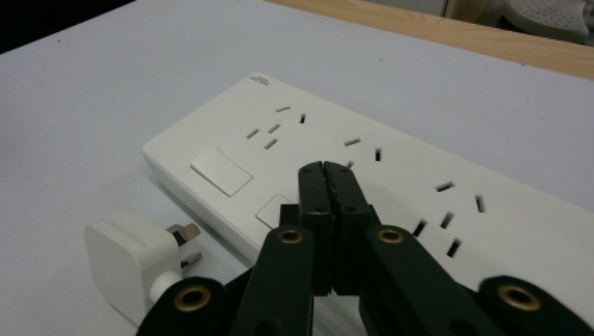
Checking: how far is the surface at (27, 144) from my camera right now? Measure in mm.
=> Approx. 202 millimeters
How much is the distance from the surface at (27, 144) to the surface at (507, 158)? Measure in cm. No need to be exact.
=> Approx. 29 centimeters
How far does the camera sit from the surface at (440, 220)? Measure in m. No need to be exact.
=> Approx. 0.11 meters
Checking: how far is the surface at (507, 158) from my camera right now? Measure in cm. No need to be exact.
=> Approx. 16 centimeters
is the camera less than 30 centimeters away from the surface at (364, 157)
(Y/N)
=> Y
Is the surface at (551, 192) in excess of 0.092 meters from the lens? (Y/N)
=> Y
